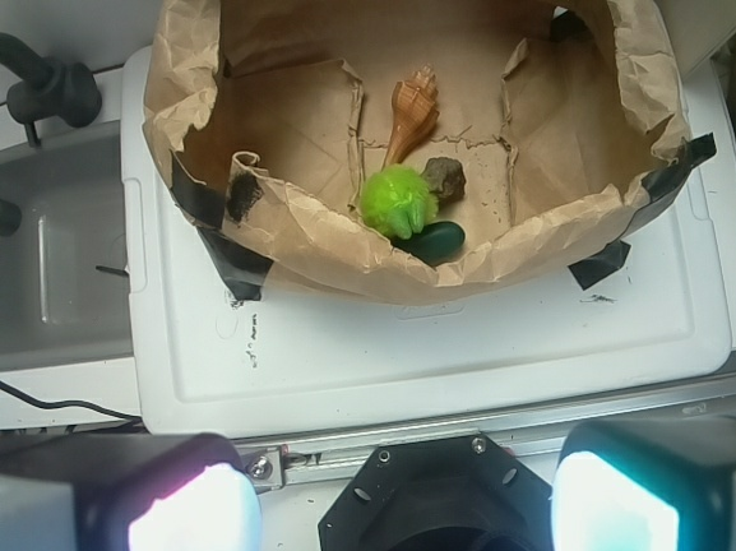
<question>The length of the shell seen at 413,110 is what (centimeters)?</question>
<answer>5.5 centimeters.</answer>
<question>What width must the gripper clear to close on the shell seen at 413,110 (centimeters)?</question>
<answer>3.0 centimeters.</answer>
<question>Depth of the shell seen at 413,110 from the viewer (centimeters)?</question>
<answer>27.3 centimeters.</answer>
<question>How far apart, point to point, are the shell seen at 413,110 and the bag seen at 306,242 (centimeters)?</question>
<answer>16.2 centimeters.</answer>
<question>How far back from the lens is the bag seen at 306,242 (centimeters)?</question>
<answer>16.2 centimeters.</answer>
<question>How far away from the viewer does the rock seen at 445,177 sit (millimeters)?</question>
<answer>270 millimeters.</answer>
